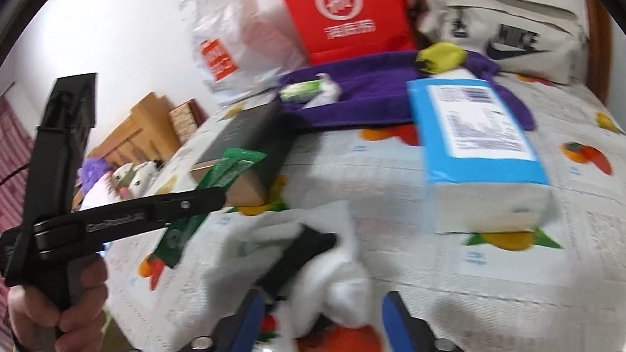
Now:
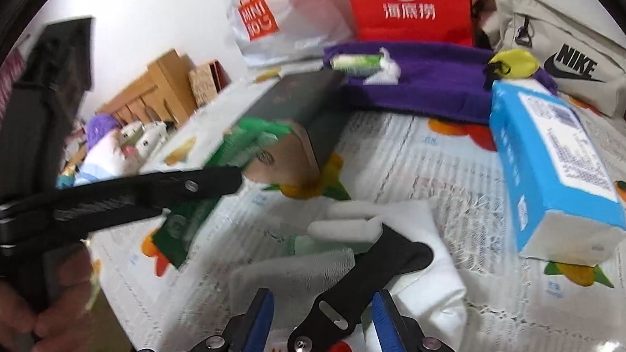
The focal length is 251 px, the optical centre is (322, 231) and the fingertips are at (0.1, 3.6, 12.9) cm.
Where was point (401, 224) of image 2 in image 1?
[316, 222]
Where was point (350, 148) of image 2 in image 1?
[293, 167]
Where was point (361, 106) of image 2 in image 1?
[302, 130]
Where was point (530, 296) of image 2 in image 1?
[444, 266]
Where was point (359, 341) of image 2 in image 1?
[290, 319]
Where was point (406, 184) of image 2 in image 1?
[333, 189]
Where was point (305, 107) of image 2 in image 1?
[249, 139]
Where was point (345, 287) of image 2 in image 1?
[272, 274]
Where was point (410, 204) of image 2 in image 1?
[329, 205]
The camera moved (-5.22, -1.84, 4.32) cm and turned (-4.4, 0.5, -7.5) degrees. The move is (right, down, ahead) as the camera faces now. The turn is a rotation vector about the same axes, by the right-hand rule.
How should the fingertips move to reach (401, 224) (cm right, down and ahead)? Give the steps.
Same point in image 1: (316, 222)
Lens distortion: small
Corrected for the turn = (316, 222) rotated by (4.4, -0.5, 7.5) degrees = (316, 202)
Disparity in x = 316 - 401 = -85 px
Pixels from centre = 316 - 322 = -6 px
Depth = (focal length * move right - pixels from centre * move ahead) / disparity = (251 * (-5.22) - (-6) * 4.32) / (-85) = (-1310.22 - (-25.92)) / (-85) = -1284.3 / (-85) = 15.1 cm
Right of the camera ≈ 5.0 cm
Down from the camera ≈ -0.4 cm
Offset = (right, down, depth) - fingertips = (5.0, -0.4, 15.1) - (0.1, 3.6, 12.9) = (4.9, -4.0, 2.2) cm
Between the fingers? no
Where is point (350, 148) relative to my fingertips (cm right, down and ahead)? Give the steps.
Same point in image 1: (293, 167)
Lens distortion: small
Corrected for the turn = (293, 167) rotated by (4.4, -0.5, 7.5) degrees = (300, 143)
Disparity in x = 300 - 350 = -50 px
Pixels from centre = 300 - 322 = -22 px
Depth = (focal length * move right - pixels from centre * move ahead) / disparity = (251 * (-5.22) - (-22) * 4.32) / (-50) = (-1310.22 - (-95.04)) / (-50) = -1215.18 / (-50) = 24.3 cm
Right of the camera ≈ 2.9 cm
Down from the camera ≈ -8.5 cm
Offset = (right, down, depth) - fingertips = (2.9, -8.5, 24.3) - (0.1, 3.6, 12.9) = (2.8, -12.1, 11.4) cm
Between the fingers? no
